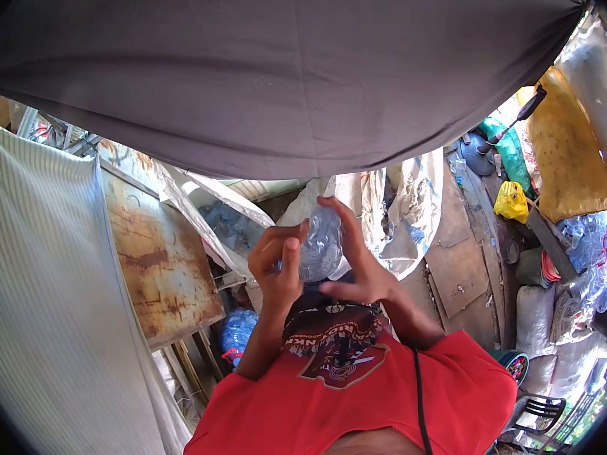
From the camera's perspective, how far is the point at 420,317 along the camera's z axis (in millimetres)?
337

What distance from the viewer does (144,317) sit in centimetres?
58.3

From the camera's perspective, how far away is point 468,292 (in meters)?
1.342

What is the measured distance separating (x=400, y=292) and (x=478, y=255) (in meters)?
1.591

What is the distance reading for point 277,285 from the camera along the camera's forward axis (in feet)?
0.918

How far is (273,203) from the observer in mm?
1565

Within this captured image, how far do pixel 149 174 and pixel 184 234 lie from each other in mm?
390

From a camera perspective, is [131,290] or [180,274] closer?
[131,290]

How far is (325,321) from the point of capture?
48.1 centimetres

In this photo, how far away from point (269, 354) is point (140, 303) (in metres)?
0.545

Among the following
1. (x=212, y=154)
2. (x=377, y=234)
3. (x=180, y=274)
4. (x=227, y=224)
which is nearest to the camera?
(x=212, y=154)

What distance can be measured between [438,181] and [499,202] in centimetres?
100.1

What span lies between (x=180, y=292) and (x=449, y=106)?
132.1cm

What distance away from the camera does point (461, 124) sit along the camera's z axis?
2.545 ft

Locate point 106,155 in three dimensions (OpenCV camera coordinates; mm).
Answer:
(-711, -243, 582)

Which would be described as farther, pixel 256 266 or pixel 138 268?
pixel 138 268

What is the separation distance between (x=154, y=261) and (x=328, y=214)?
2.635 feet

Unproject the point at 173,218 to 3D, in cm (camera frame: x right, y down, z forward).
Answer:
(-64.9, -3.6, 103.3)

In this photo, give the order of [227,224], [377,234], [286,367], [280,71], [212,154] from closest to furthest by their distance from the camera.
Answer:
[286,367]
[280,71]
[212,154]
[377,234]
[227,224]

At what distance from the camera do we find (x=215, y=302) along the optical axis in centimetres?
118.0

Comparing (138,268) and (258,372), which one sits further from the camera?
(138,268)

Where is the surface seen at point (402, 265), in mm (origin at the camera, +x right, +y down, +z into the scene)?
(544, 218, 1197)

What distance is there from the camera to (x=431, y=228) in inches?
48.82
